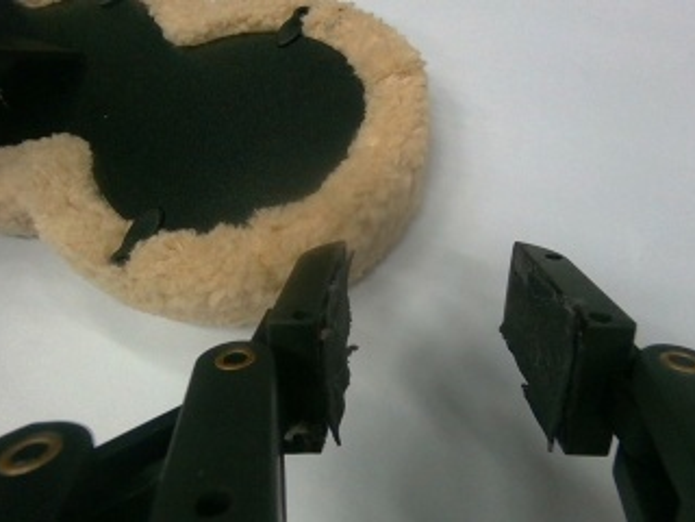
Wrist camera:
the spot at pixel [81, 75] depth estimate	0.178 m.
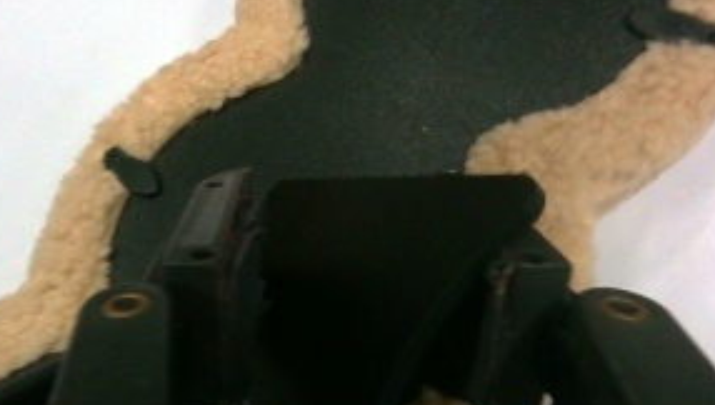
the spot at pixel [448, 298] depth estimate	0.076 m.
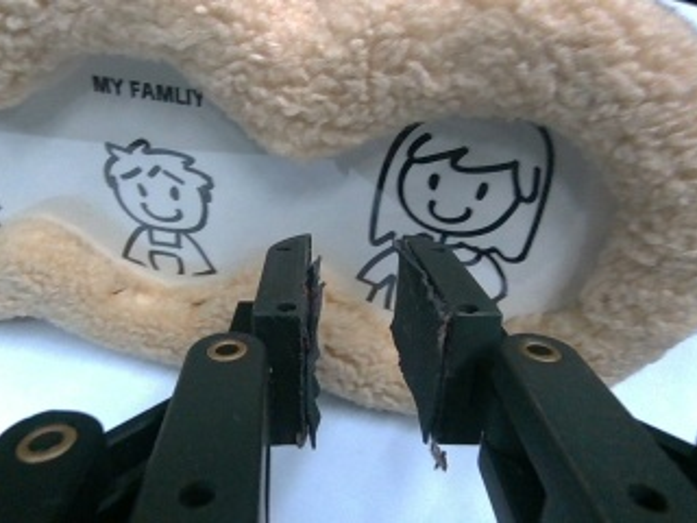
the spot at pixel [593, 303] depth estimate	0.123 m.
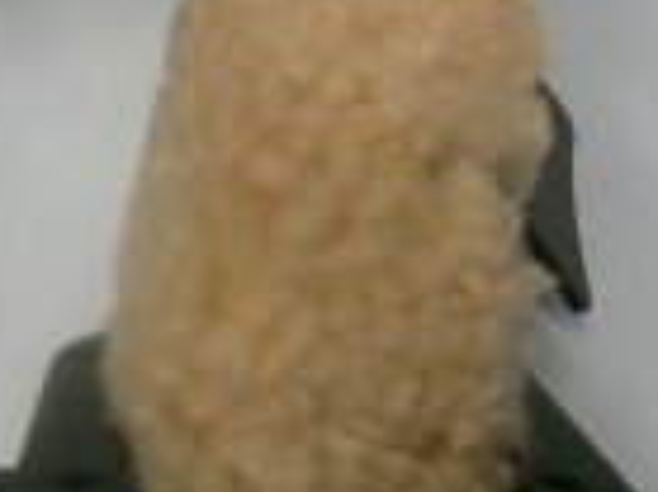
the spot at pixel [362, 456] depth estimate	0.081 m.
